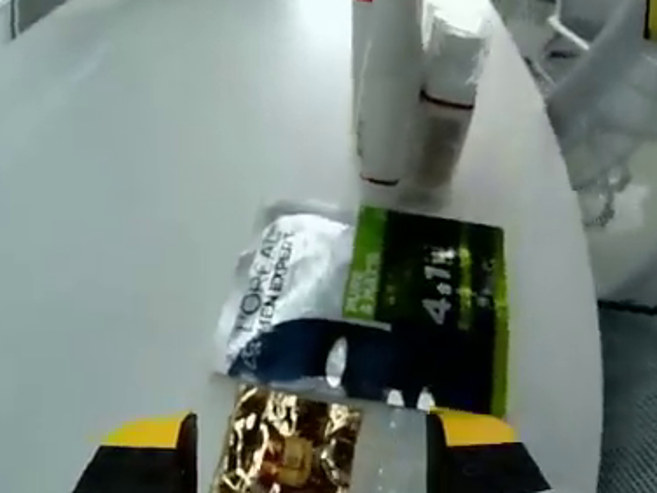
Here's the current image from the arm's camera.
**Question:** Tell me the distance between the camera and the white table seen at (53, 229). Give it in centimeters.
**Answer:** 23.3 cm.

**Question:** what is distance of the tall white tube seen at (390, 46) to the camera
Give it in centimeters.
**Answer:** 13.3 cm.

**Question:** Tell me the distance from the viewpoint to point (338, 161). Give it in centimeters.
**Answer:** 25.9 cm.

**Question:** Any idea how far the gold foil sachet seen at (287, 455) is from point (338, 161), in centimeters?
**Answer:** 19.2 cm.

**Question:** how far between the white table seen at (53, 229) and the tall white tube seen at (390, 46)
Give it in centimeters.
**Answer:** 27.1 cm.

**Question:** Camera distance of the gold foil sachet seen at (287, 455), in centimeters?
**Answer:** 15.5 cm.

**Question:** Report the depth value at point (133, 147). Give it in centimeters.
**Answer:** 28.0 cm.

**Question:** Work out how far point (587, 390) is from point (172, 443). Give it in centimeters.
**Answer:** 21.3 cm.

